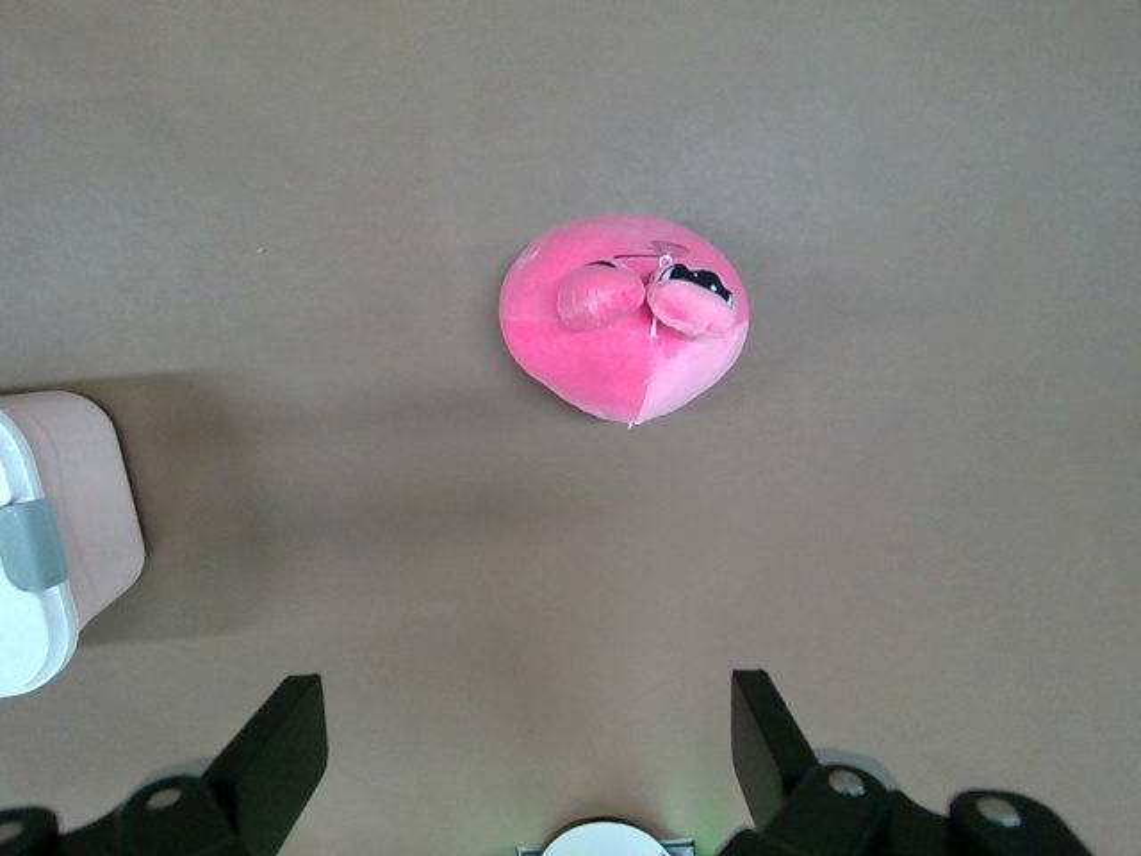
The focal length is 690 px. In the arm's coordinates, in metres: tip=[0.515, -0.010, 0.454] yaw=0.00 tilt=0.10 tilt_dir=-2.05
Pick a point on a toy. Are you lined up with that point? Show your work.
Toy: pixel (624, 339)
Spot straight below the gripper: (578, 408)
Offset right in the image ≈ 0.033 m
Offset up in the image ≈ 0.057 m
Image right, in the arm's axes = (cos(yaw), sin(yaw)) = (cos(0.00), sin(0.00)) = (1.000, 0.000)
Image up, in the arm's axes = (-sin(yaw), cos(yaw)) = (0.000, 1.000)
Move = offset right × image right + offset up × image up = 0.033 × (1.000, 0.000) + 0.057 × (0.000, 1.000) = (0.033, 0.057) m
Goal = tip + move = (0.515, -0.010) + (0.033, 0.057) = (0.548, 0.047) m
Length of the move = √(0.033² + 0.057²) = 0.066 m
Lined up (within 0.02 m)? 0.066 ≥ 0.02, so no
